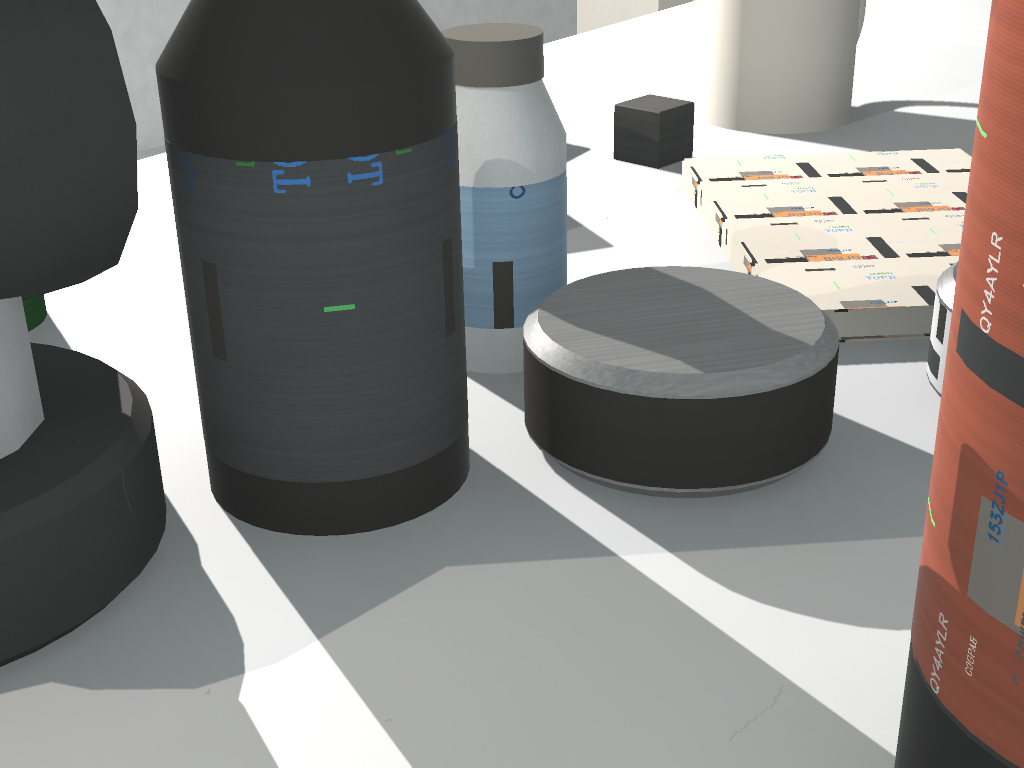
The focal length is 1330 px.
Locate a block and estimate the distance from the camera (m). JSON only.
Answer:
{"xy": [653, 131], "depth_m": 0.610}

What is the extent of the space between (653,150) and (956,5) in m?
0.502

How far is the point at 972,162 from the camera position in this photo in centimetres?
18.5

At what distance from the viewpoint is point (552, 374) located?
0.342m

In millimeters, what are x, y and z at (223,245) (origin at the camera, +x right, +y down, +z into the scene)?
(-65, -31, 301)

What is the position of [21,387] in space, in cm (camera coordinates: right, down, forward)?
(-11.0, 0.1, 29.8)

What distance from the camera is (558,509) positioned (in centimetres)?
33.7

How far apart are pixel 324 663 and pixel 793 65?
18.35 inches

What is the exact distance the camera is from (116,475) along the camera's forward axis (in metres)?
0.293

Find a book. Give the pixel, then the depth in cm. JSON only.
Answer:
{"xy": [841, 229], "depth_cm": 49.6}

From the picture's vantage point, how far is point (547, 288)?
1.338ft

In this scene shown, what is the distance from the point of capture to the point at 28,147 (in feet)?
0.868

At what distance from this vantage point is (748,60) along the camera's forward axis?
65.9cm

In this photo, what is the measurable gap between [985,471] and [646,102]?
18.20 inches

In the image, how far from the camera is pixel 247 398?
0.317m

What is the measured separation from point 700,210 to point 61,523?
33.9cm

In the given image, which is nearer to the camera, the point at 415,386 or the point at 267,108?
the point at 267,108

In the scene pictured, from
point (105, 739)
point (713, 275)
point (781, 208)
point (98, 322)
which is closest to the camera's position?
point (105, 739)

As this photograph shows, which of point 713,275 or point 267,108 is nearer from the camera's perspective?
point 267,108
